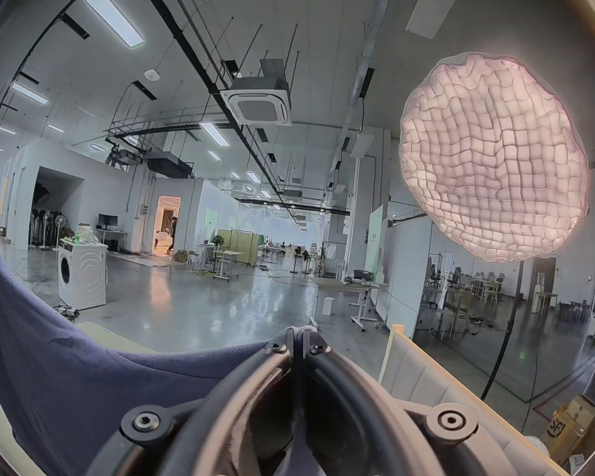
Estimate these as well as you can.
Question: Is the point at (340, 307) located more distant from the camera compared to the point at (204, 74)?
Answer: yes

Question: Give me the range from the camera to the point at (177, 154).
Answer: 21.5 ft

Question: I'm checking: the point at (234, 88) further than 20 ft from the camera?
Answer: no

Question: Of the two, the point at (377, 335) and the point at (121, 256), which is closest to the camera?
Answer: the point at (377, 335)

Question: The point at (181, 325) — depth?
Answer: 7.9 ft

Question: Straight-line distance, the point at (204, 74) to the point at (234, 88)?
Answer: 2.2 ft

Question: Based on this photo, what's the distance between the point at (177, 154) and the point at (340, 307)?
Answer: 23.6 ft

